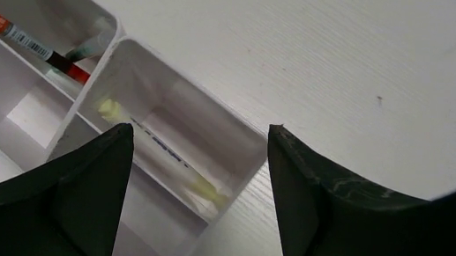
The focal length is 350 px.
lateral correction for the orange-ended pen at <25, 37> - Left
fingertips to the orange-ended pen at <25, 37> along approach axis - 3.4 inches
